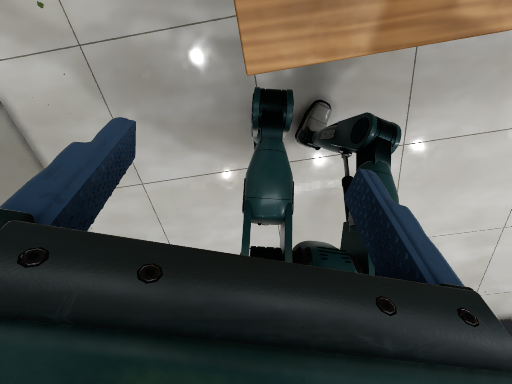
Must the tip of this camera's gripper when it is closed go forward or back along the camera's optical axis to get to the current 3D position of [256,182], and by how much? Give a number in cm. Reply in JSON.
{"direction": "forward", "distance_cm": 49.0}

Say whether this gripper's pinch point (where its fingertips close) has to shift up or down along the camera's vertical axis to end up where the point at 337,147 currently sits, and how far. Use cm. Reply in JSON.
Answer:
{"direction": "up", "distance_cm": 12.5}

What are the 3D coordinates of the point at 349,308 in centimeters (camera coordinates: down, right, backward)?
(2.4, 2.0, -6.2)

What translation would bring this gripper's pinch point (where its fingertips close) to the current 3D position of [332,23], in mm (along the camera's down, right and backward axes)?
(-196, 99, -222)

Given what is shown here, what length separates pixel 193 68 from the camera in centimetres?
113.6

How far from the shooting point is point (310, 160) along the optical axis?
1.374m

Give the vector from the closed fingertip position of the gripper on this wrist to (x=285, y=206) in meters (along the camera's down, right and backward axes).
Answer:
(0.046, 0.066, -0.486)

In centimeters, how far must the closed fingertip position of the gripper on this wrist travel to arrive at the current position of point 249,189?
49.7

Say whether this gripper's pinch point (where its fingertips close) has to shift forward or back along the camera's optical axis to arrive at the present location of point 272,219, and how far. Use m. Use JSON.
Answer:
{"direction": "forward", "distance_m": 0.490}

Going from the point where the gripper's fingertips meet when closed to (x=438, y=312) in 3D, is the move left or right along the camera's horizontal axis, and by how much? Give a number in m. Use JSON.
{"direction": "right", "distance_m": 0.045}

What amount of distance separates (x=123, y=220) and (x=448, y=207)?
5.539 ft

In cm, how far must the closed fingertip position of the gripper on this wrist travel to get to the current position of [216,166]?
124.7

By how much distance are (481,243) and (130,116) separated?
6.436ft

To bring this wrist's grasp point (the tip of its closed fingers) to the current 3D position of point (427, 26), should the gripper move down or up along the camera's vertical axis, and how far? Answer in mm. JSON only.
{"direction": "up", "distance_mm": 194}

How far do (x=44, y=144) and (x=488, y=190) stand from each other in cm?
210.0

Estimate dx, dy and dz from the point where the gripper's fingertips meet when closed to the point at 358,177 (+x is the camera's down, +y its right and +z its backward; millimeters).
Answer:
(8, 56, 0)

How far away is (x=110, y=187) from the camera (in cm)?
11.8

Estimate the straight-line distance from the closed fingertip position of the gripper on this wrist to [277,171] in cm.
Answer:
49.9

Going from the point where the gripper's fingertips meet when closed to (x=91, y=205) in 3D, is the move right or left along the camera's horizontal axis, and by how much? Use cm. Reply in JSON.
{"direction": "left", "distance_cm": 5.3}

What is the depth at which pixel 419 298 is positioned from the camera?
0.229ft
